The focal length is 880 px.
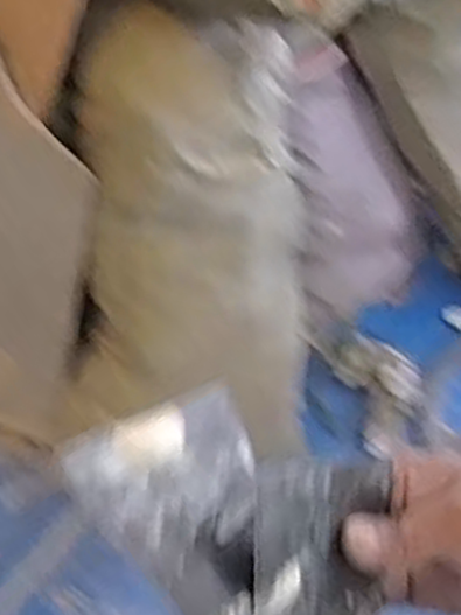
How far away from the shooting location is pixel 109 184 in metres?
1.313

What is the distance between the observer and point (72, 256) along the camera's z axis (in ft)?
4.624

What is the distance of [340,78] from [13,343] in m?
0.739

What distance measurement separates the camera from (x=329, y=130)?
161.5 centimetres

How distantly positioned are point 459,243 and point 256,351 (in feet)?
1.890

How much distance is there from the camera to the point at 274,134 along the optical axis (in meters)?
1.307

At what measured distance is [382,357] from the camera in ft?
5.513

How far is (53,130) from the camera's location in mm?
1314

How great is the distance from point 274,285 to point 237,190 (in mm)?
218

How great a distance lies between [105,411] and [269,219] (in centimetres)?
42.2

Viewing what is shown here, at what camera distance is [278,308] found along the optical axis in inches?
57.05

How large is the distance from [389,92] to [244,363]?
555mm

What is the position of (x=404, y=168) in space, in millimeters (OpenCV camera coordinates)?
(330, -270, 1740)

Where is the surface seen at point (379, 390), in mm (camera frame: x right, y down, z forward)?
(268, 149, 1669)

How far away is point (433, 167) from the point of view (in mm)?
1668

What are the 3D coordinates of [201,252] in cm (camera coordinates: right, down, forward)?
(-4.5, -8.3, 131.3)

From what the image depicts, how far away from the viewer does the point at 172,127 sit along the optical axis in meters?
1.209

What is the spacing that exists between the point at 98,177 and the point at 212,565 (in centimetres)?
99.4
